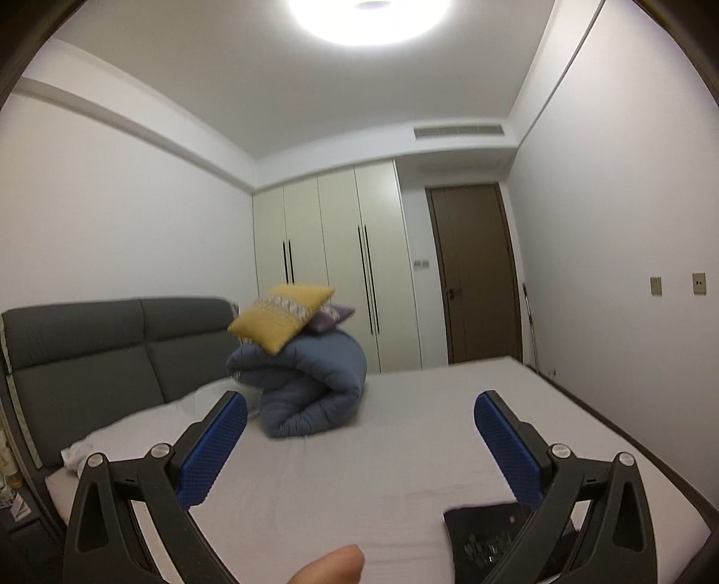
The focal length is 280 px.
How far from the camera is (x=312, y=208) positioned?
2617 mm

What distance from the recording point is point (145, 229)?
141.0cm

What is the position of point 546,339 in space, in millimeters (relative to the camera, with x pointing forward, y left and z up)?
(2627, -2195, -366)

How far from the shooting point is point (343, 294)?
103.34 inches

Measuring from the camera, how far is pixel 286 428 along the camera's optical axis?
0.925 meters

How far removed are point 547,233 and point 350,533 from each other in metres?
3.082

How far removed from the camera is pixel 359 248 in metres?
2.586

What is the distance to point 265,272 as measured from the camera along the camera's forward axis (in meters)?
2.715

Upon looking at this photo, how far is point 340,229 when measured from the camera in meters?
2.595

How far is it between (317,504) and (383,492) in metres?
0.178

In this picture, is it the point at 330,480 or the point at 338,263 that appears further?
the point at 338,263

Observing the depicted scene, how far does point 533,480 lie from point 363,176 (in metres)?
2.850

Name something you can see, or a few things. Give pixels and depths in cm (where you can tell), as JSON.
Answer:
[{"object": "bed", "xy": [382, 458], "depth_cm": 77.9}, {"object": "black pants", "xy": [487, 534]}]

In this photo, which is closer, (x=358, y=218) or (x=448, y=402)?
(x=448, y=402)

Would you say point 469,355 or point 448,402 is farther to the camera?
point 469,355

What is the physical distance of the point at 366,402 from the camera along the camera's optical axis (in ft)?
4.146

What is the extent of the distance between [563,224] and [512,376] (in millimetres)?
1825

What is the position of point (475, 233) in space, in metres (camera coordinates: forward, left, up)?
(3.084, -1.457, 0.921)
